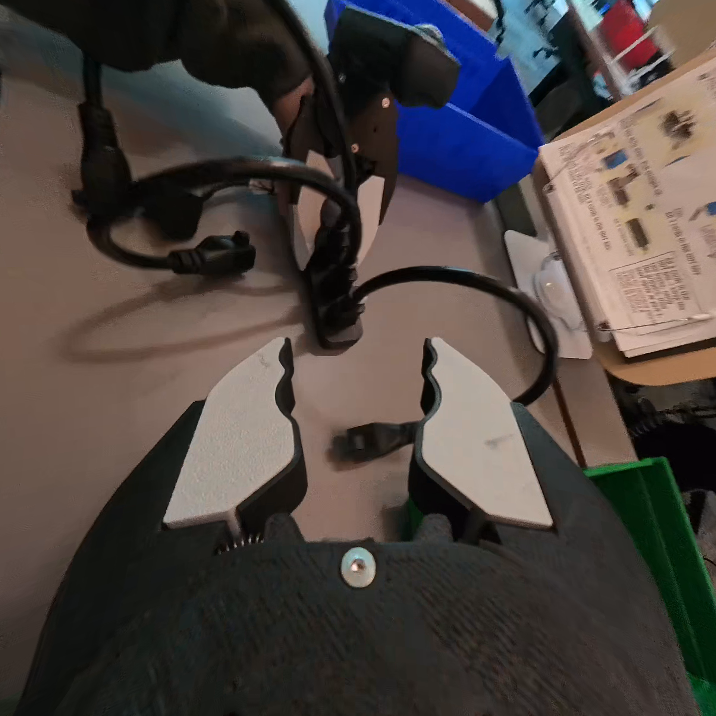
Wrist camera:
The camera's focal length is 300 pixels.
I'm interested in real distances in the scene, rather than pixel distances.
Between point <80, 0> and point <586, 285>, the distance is 503mm.
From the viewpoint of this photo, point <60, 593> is 50mm away.
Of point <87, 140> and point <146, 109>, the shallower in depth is point <87, 140>.
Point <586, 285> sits 357mm from the camera.
